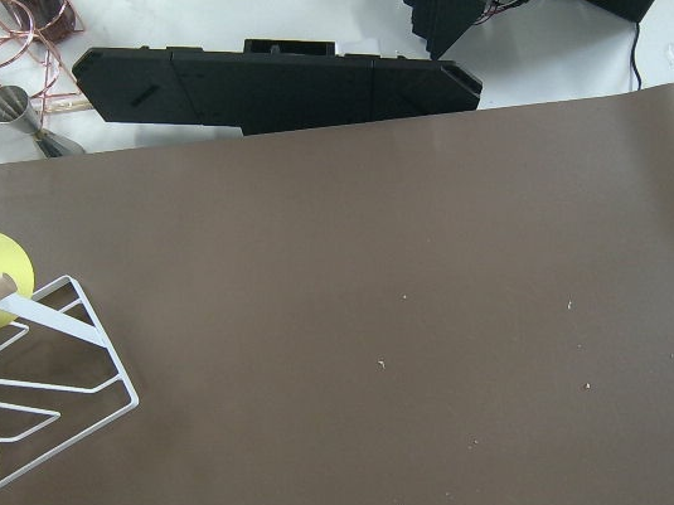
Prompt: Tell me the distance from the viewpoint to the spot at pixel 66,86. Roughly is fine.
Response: 0.70 meters.

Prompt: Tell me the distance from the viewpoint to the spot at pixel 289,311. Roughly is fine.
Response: 0.52 meters.

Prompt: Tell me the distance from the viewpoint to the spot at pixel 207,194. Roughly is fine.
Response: 0.55 meters.

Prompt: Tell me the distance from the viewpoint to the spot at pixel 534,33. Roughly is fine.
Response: 0.72 meters.

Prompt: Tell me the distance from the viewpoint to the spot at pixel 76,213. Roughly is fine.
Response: 0.55 meters.

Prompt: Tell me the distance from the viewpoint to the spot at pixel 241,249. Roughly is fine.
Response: 0.54 meters.

